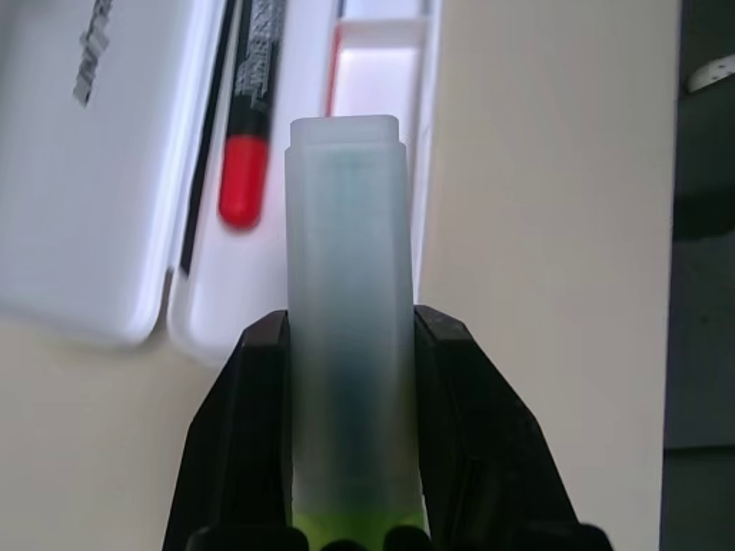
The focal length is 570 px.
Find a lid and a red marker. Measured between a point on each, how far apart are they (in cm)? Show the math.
Lid: at (45, 209), depth: about 16.4 cm
Red marker: at (252, 169), depth: about 20.9 cm
Gap across the image: about 6.1 cm
Depth gap = 20.9 - 16.4 = 4.5 cm
Total distance = sqrt(gap across the image^2 + depth gap^2) = sqrt(6.1^2 + 4.5^2) = 7.6 cm
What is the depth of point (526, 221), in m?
0.199
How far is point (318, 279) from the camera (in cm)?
10.7
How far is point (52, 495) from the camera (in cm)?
19.9
